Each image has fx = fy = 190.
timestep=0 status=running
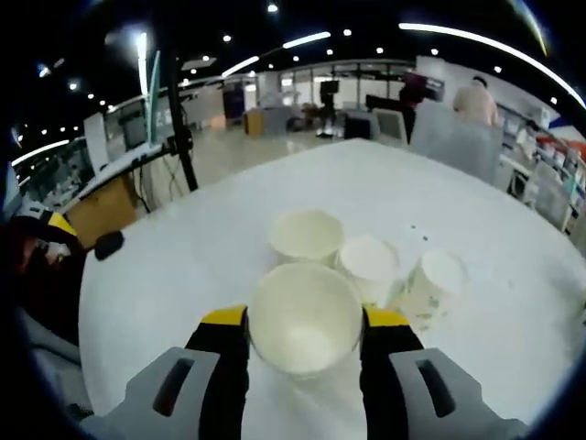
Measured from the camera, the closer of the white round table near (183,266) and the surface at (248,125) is the white round table near (183,266).
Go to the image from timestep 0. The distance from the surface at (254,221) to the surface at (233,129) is 612 centimeters.
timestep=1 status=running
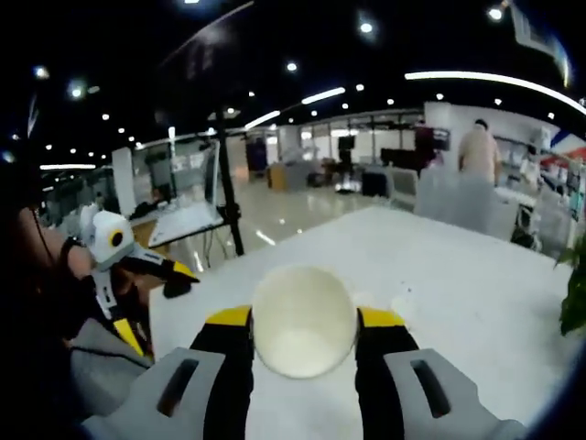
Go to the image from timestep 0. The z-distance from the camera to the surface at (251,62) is 414 centimeters.
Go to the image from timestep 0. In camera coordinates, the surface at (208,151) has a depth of 402 centimeters.
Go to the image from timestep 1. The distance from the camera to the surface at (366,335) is 8 centimeters.
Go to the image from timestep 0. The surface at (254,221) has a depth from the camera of 34 centimeters.
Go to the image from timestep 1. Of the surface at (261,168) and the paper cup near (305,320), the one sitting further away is the surface at (261,168).
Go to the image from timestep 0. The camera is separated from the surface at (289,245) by 17 centimeters.
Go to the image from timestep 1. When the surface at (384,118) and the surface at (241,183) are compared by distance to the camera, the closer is the surface at (384,118).
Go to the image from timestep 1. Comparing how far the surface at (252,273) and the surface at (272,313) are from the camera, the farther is the surface at (252,273).
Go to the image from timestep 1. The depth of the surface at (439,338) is 27 centimeters.
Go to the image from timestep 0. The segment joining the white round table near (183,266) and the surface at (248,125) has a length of 542 centimeters.
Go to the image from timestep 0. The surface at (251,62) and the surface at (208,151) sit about 312 centimeters from each other.
